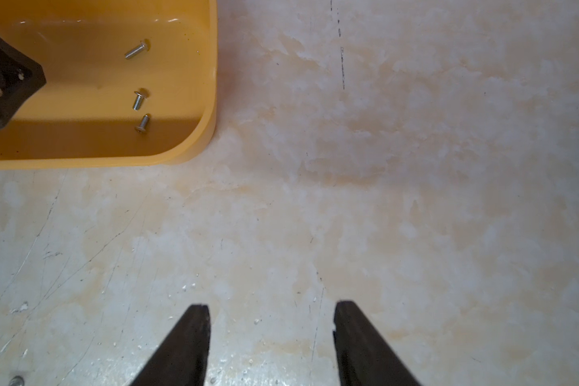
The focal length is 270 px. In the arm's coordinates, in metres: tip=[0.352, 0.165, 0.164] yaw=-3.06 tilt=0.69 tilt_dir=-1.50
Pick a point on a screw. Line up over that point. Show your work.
Screw: pixel (141, 47)
Going straight down, the gripper lands at: (267, 273)
Offset right in the image: about -0.126 m
Offset up in the image: about 0.198 m
Image right, in the arm's axes = (cos(yaw), sin(yaw)) = (cos(-3.06), sin(-3.06)) = (-0.997, -0.082)
Image up, in the arm's axes = (-sin(yaw), cos(yaw)) = (0.082, -0.997)
Move = offset right * image right + offset up * image up = -0.126 * (-0.997, -0.082) + 0.198 * (0.082, -0.997) = (0.142, -0.187) m
Target = tip + move = (0.352, 0.165) + (0.142, -0.187) = (0.494, -0.022) m
Length of the move = sqrt(0.142^2 + (-0.187)^2) = 0.235 m
Lined up before the move (within 0.02 m)? 0.235 >= 0.02, so no
